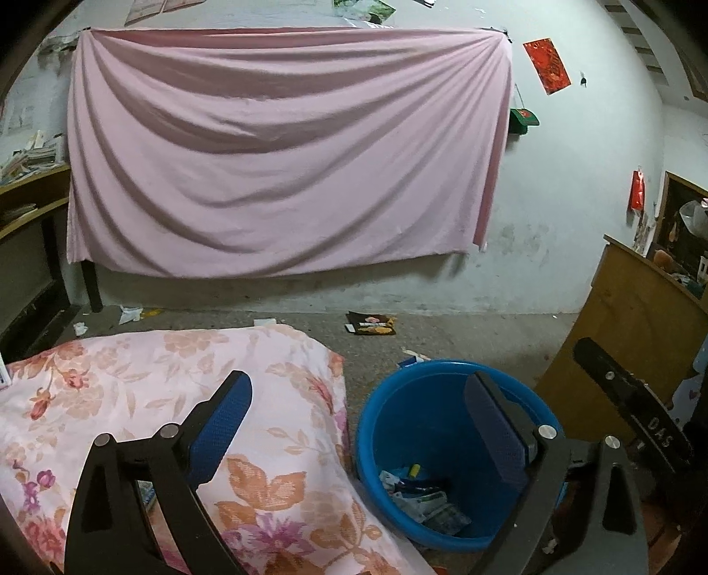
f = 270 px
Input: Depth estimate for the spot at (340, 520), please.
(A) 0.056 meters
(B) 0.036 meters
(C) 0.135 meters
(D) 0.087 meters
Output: (C) 0.135 meters
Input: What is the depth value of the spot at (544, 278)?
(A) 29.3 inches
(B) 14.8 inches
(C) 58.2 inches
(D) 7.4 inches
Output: (C) 58.2 inches
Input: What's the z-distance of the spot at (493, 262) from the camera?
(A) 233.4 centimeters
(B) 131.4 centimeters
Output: (B) 131.4 centimeters
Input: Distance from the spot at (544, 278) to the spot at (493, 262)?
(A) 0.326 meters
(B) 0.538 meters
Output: (B) 0.538 meters
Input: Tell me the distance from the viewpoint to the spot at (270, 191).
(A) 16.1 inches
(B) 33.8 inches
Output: (B) 33.8 inches
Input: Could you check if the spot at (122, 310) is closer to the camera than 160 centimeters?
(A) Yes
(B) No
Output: (A) Yes
